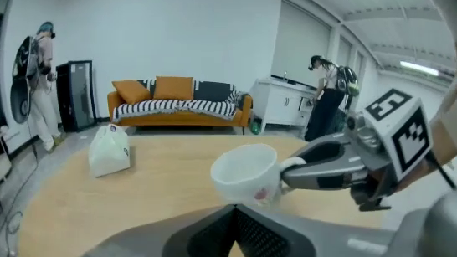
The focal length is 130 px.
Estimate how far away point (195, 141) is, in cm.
43.5
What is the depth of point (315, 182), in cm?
13.6
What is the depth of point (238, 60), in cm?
178.5
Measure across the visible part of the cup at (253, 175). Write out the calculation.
Real span ≈ 12.6 cm
Opposite edges: (216, 160), (290, 190)
Span in the image = √((290 − 216)² + (190 − 160)²) = 80 px
